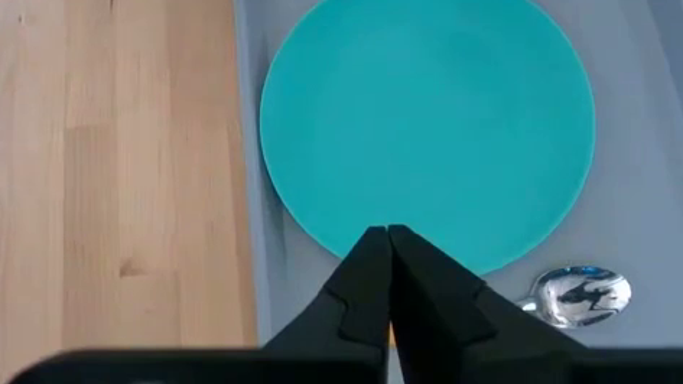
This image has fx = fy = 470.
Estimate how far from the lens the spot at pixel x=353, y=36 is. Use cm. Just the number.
37.8
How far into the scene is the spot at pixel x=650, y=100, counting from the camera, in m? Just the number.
0.357
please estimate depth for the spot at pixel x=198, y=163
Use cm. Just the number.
37.7
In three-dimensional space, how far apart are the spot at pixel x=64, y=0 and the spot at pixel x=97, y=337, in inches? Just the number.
11.7
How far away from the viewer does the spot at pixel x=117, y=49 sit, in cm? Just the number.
40.0
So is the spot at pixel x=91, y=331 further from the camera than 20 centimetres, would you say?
yep
